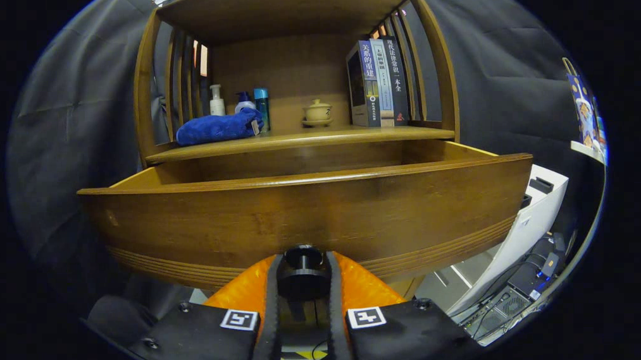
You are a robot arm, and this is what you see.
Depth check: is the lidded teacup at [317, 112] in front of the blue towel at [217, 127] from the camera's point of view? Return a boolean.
false

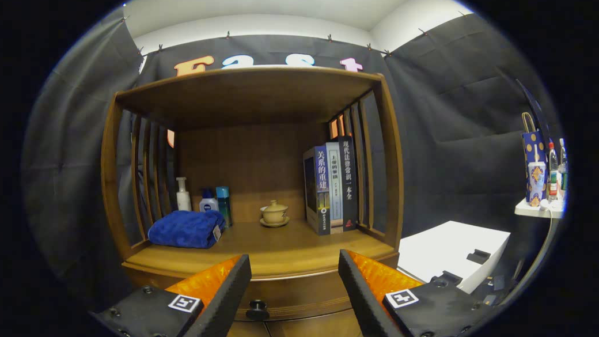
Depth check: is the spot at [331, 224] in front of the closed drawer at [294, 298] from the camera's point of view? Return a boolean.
false

